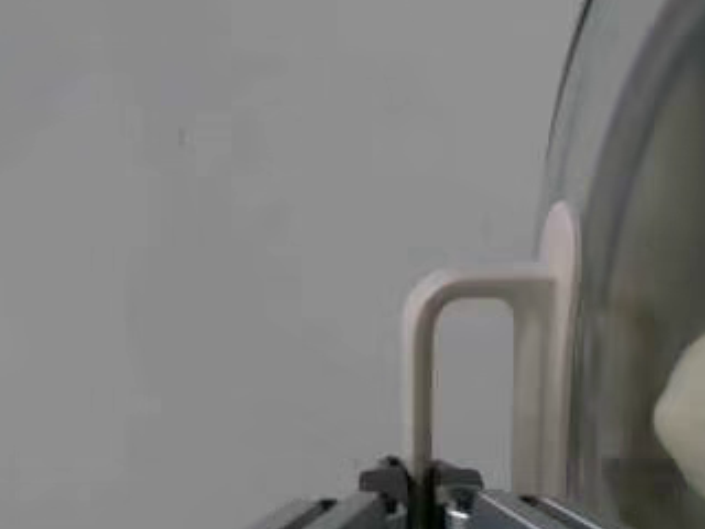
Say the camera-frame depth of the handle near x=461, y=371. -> 51.6 centimetres.
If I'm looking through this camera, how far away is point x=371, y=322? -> 51.7 centimetres.
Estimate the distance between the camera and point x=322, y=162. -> 51.4 centimetres.
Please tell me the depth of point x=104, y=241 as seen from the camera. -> 52.4 centimetres.
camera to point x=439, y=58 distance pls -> 50.8 centimetres.
